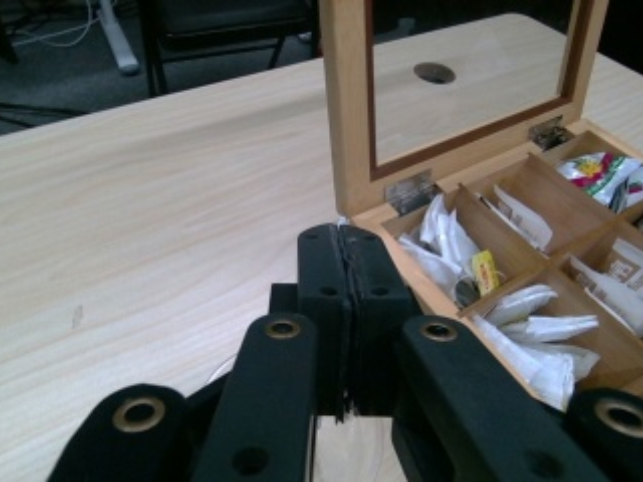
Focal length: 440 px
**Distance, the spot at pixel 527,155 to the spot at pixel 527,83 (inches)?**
approximately 2.0 inches

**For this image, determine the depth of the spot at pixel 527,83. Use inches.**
approximately 12.3 inches

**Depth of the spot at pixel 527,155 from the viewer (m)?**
approximately 0.310 metres

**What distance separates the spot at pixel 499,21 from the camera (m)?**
approximately 0.289 metres

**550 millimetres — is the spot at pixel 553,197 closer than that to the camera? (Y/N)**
Y

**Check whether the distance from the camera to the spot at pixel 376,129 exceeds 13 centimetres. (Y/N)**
Y

